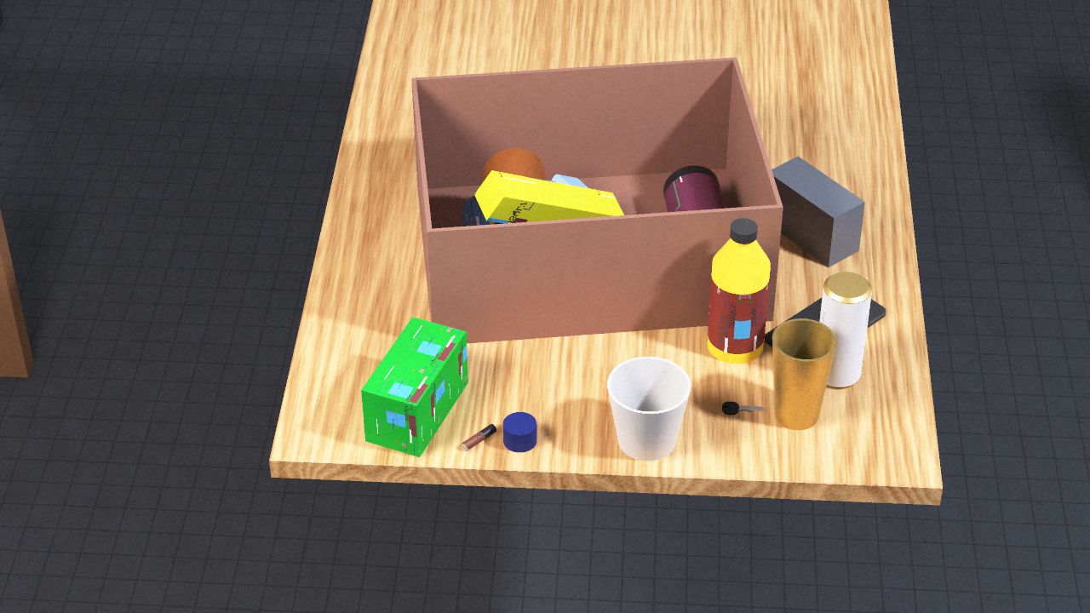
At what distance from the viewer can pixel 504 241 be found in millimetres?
2369

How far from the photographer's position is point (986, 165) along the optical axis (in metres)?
4.21

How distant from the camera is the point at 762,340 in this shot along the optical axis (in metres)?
2.44

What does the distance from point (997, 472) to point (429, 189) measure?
1336 millimetres

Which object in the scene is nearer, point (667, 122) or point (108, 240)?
point (667, 122)

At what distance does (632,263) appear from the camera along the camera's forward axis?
2.41 metres

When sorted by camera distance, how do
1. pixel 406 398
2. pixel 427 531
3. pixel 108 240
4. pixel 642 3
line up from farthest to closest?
pixel 108 240
pixel 427 531
pixel 642 3
pixel 406 398

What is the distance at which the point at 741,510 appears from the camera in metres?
3.50

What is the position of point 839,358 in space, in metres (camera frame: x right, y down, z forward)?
(0.329, 0.059, 2.370)

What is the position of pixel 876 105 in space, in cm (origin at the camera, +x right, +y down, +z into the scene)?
(44.1, -26.7, 281.8)

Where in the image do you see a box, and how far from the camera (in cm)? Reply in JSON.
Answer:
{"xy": [415, 386], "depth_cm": 229.2}

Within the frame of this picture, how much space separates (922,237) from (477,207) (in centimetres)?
167.3

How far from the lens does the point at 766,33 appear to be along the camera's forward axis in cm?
294.9

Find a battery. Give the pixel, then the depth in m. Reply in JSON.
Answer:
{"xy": [479, 437], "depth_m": 2.332}

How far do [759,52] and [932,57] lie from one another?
167.6 cm

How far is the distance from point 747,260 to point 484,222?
1.172 ft

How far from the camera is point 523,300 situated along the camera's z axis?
2428 mm

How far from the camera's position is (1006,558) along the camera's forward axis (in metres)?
3.42
